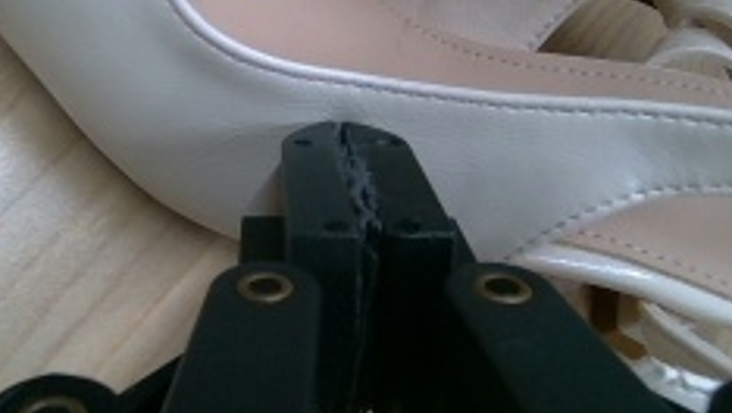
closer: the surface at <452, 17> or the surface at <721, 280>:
The surface at <721, 280>
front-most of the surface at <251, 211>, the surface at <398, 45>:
The surface at <251, 211>
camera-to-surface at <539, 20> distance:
5 inches
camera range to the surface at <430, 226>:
3 inches
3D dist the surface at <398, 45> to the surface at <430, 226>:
3 inches
